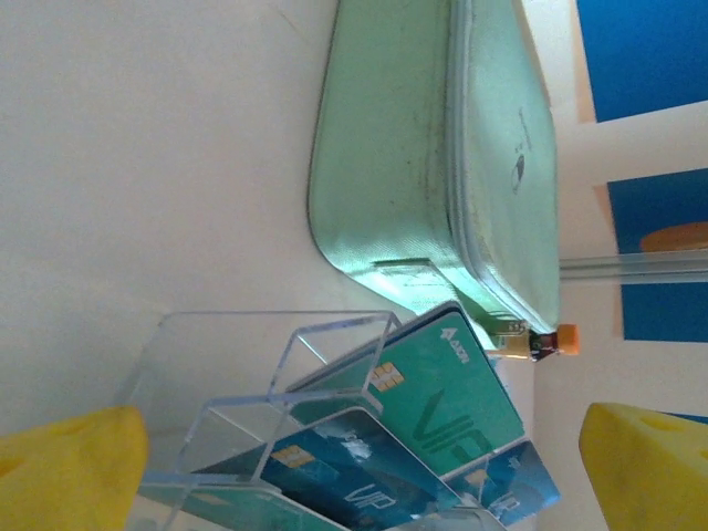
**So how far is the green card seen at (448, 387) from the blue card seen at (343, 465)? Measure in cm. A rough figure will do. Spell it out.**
four centimetres

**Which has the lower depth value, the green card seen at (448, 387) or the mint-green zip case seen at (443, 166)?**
the green card

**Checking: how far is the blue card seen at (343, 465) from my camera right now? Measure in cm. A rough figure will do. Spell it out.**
thirteen centimetres

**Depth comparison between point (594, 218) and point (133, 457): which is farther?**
point (594, 218)

